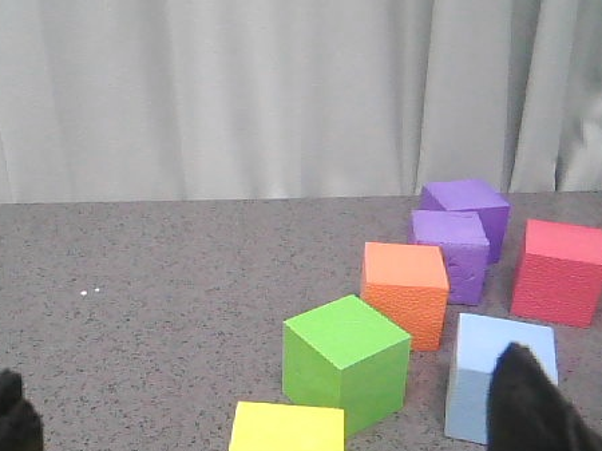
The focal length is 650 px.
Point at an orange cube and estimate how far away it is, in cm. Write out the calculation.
Position in the image: (406, 280)
Edges: (362, 293), (446, 299)
Size in pixels = √((446 - 362)² + (299 - 293)²) = 84 px
Physical size ≈ 6.1 cm
Distance from the camera = focal length · physical size / size in pixels = 650 · 6.1 / 84 = 47.2 cm
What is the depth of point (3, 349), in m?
0.504
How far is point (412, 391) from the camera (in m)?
0.469
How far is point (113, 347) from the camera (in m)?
0.509
